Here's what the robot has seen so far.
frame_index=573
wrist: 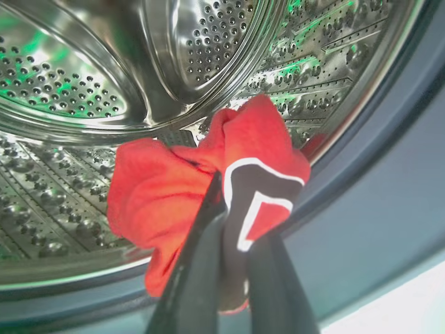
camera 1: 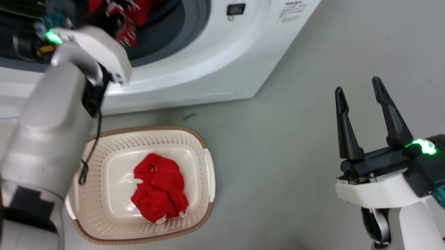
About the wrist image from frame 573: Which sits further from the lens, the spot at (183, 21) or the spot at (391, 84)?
The spot at (183, 21)

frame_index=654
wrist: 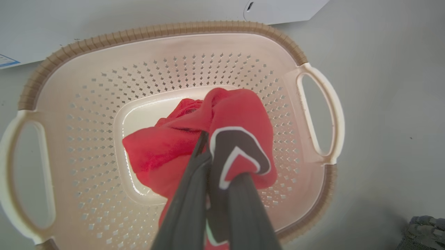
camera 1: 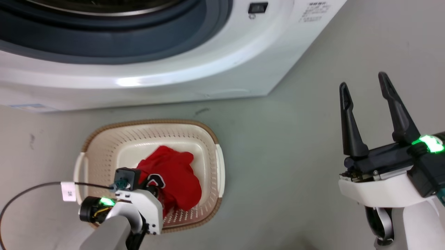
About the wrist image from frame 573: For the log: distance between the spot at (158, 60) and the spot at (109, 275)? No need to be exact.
Approx. 32 centimetres

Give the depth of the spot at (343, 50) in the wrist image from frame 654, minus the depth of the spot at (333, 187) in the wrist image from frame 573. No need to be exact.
22 centimetres

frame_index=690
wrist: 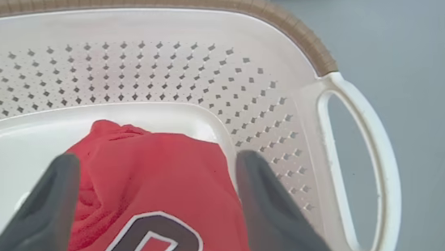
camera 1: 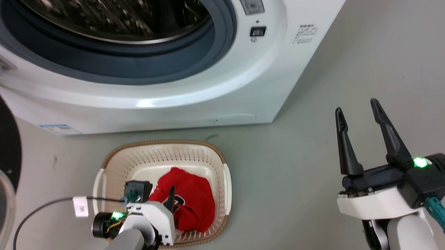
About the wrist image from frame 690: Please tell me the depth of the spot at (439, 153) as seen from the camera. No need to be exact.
Approx. 44 centimetres

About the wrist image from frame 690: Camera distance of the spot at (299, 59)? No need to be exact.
Approx. 28 centimetres

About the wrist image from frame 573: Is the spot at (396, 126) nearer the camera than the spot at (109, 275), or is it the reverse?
The spot at (396, 126)

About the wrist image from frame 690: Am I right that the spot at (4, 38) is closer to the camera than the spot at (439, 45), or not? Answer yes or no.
Yes

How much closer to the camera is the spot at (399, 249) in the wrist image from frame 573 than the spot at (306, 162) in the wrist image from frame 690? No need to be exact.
18 centimetres

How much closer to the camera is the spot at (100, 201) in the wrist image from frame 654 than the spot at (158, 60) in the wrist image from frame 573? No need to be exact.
17 centimetres

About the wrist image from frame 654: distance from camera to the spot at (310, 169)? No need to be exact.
Approx. 23 centimetres

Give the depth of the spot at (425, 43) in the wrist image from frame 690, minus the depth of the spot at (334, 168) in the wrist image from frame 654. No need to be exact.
27 centimetres

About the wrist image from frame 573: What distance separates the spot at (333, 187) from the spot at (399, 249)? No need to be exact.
Approx. 6 centimetres

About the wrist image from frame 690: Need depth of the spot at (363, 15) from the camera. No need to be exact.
Approx. 46 centimetres

